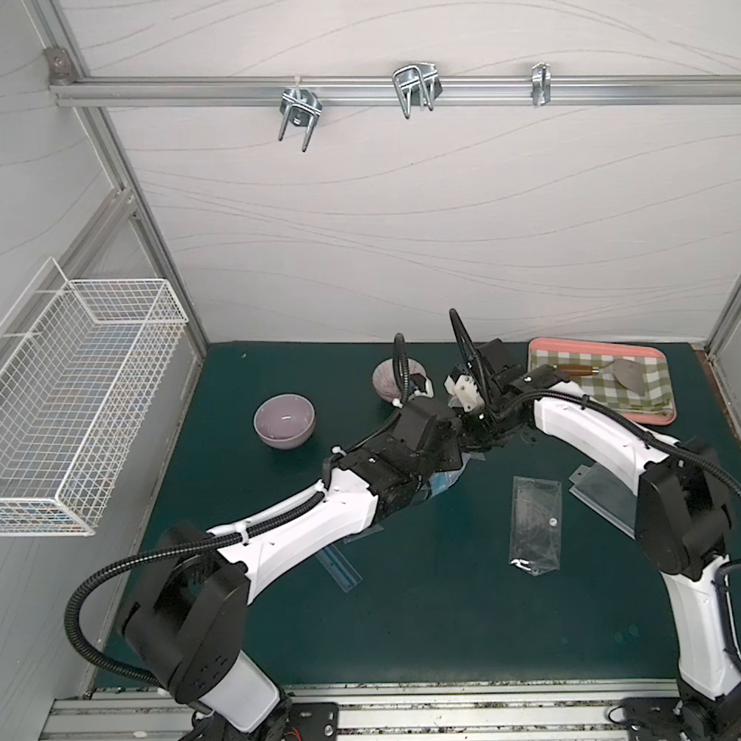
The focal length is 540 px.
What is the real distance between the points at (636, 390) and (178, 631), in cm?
97.6
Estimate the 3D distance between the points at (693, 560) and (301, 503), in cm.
40.8
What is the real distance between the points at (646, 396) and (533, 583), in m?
0.485
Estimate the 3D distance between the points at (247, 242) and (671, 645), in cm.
98.0
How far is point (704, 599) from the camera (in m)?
0.594
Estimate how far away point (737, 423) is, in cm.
115.8
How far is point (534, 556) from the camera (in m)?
0.918
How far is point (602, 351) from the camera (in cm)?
121.5
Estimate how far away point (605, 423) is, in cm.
62.9
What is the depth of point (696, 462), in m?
0.561
